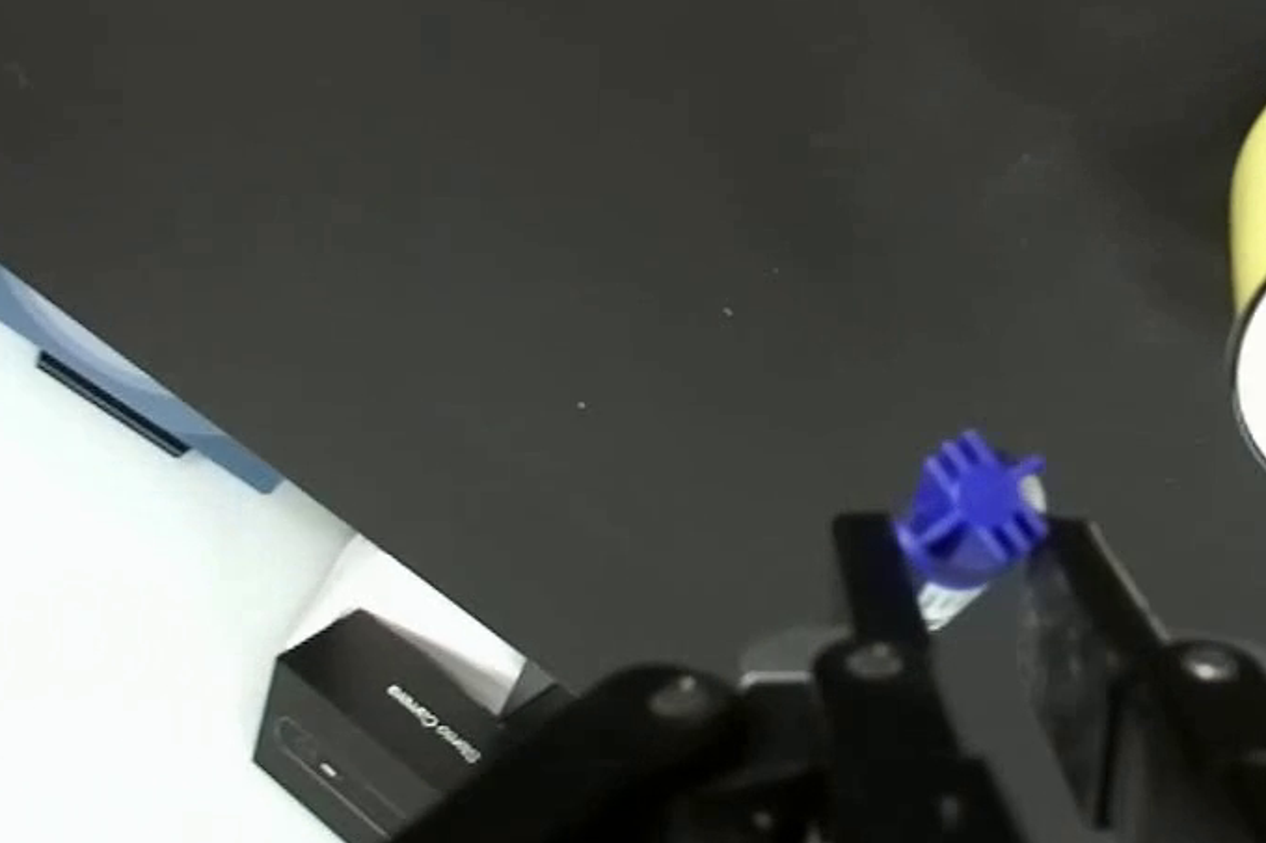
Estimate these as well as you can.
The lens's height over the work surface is 34.0 cm.
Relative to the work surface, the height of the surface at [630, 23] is 0.0 cm.
